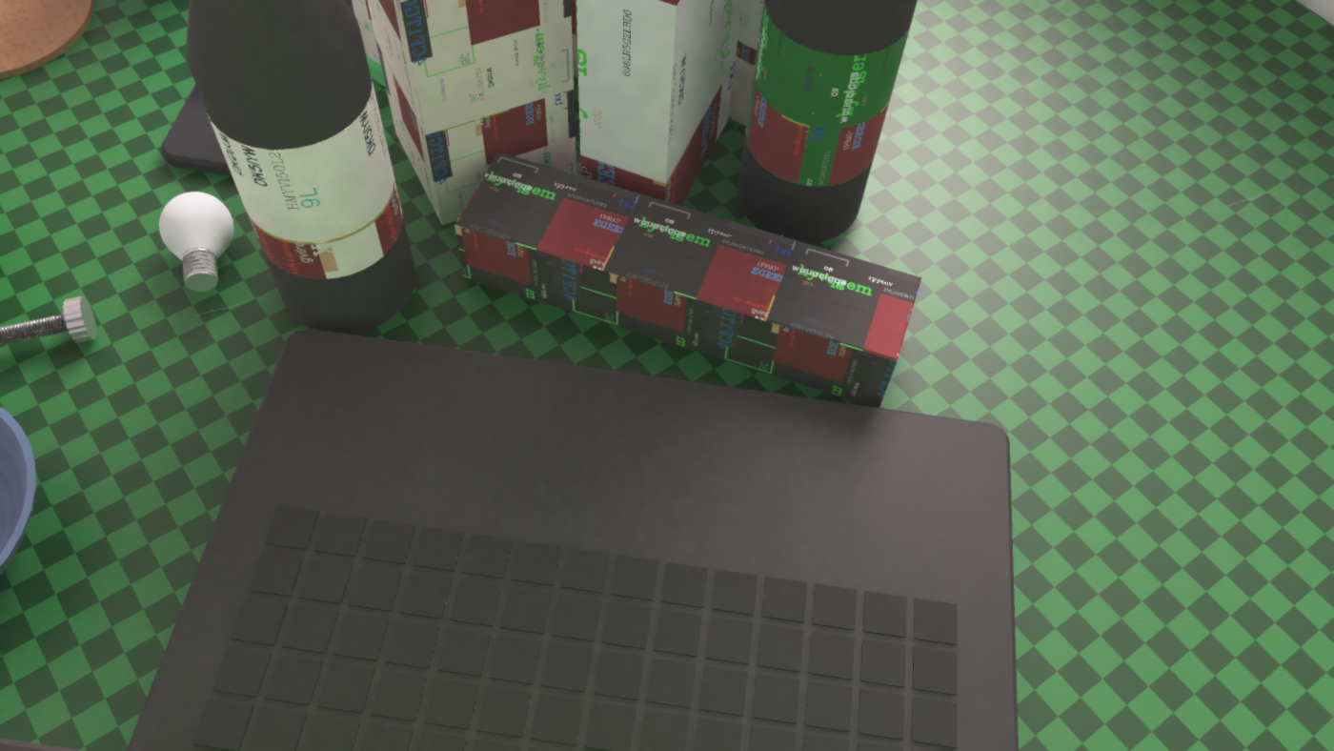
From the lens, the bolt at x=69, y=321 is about 0.482 metres away.
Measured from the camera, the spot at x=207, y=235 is 0.502 metres away.
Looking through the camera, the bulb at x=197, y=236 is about 0.500 metres away.
